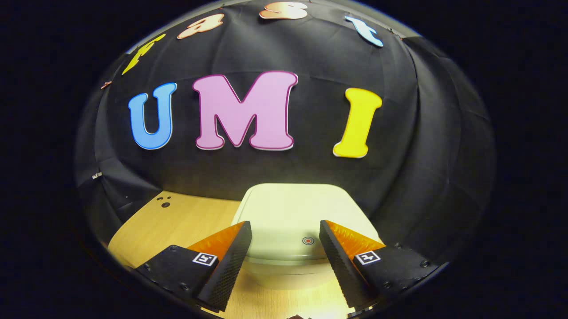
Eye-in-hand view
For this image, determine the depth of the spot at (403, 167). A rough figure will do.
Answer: about 51 centimeters
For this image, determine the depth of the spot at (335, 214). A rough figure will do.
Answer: about 20 centimeters
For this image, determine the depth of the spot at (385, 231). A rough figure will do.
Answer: about 56 centimeters
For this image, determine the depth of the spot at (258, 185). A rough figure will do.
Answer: about 30 centimeters
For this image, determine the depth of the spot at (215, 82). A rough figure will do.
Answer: about 35 centimeters
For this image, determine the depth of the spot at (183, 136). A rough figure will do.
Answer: about 43 centimeters
